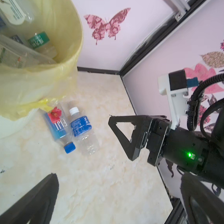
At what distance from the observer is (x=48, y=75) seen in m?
0.164

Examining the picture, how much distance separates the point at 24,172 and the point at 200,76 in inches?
27.34

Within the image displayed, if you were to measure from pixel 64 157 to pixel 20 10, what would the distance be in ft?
1.176

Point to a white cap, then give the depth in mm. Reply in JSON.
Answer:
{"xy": [74, 111], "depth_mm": 459}

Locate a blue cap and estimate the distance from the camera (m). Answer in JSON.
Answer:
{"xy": [70, 147], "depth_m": 0.410}

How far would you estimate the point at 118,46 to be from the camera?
64.0cm

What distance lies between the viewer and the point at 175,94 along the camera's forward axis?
21.2cm

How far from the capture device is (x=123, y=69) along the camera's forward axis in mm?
811

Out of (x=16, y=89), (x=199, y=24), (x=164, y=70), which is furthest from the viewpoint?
(x=164, y=70)

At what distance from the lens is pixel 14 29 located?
0.254 meters

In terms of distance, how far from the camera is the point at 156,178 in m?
0.641

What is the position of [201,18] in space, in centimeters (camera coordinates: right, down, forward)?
(36.9, -35.8, 50.4)

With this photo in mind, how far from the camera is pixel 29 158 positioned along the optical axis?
375 mm

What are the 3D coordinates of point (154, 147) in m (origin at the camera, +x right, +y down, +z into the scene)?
(0.064, 0.049, 0.194)

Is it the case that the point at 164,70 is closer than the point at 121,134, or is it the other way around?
the point at 121,134

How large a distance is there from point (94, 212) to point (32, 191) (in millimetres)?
425

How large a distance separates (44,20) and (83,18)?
7.26 inches

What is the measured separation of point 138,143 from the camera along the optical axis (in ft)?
0.626

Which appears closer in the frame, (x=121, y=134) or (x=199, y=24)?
(x=121, y=134)
